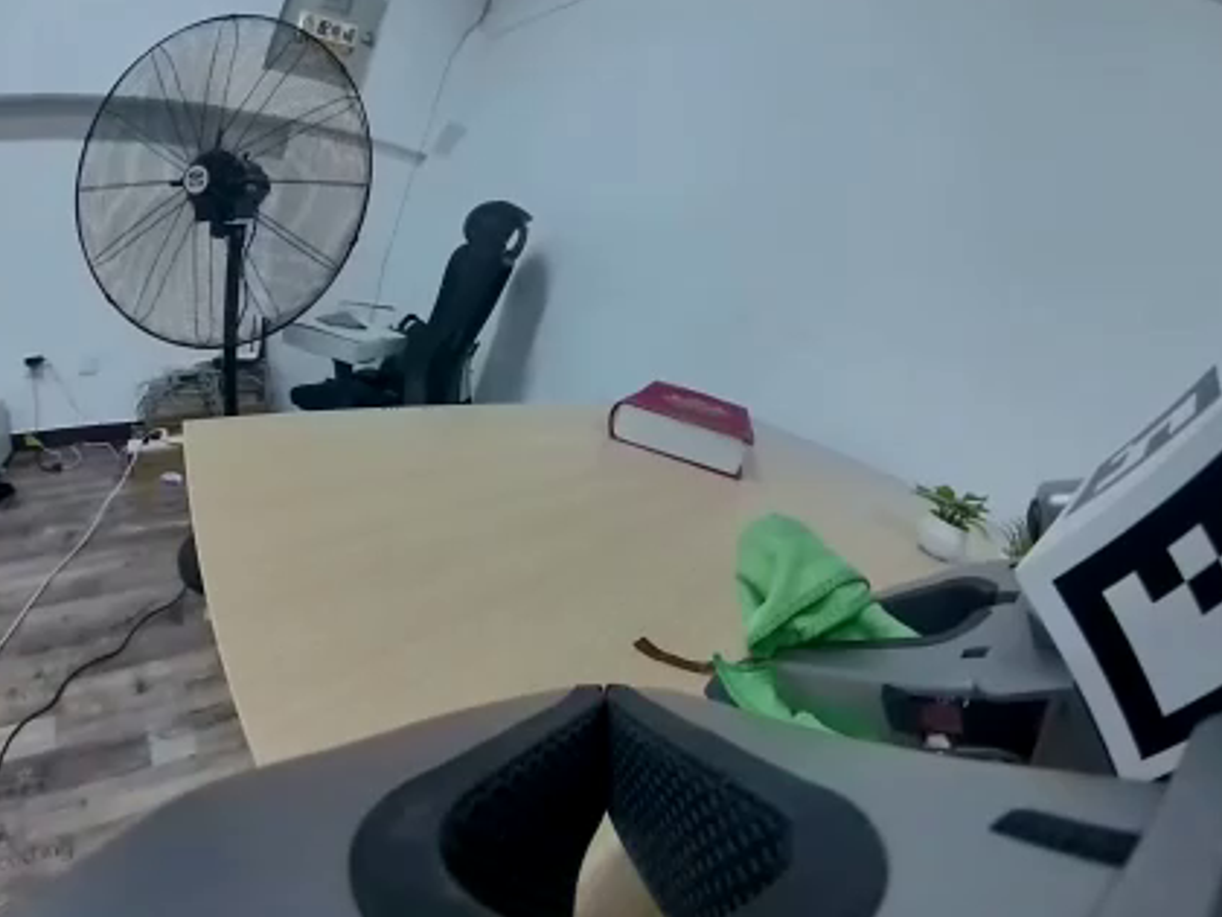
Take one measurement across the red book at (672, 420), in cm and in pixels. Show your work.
Physical span ≈ 16.3 cm
Edges: (618, 403), (748, 445)
Span in the image = √((748 - 618)² + (445 - 403)²) = 137 px
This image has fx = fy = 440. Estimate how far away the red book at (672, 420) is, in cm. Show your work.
Depth = focal length × physical span / span in the image = 440 × 16.3 / 137 = 52.4 cm
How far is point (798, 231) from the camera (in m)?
0.926
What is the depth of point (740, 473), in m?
0.543
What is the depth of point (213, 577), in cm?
17.8
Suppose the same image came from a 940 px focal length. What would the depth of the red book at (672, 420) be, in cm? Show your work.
Depth = focal length × physical span / span in the image = 940 × 16.3 / 137 = 111.8 cm
